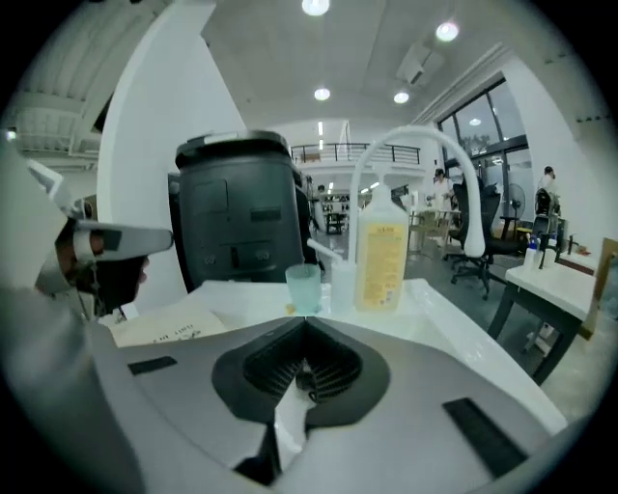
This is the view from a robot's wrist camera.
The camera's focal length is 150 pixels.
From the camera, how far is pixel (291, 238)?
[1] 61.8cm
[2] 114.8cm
1
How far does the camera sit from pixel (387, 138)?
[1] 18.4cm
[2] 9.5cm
1
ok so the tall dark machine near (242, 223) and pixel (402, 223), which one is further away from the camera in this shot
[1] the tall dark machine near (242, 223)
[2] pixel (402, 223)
1
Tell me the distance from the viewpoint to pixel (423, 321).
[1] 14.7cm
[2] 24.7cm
2
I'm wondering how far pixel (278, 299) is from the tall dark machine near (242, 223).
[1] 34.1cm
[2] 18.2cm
1
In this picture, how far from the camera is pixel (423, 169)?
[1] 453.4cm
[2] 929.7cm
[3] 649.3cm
1
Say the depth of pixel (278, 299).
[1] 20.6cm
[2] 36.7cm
2
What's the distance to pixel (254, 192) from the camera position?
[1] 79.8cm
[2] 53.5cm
2
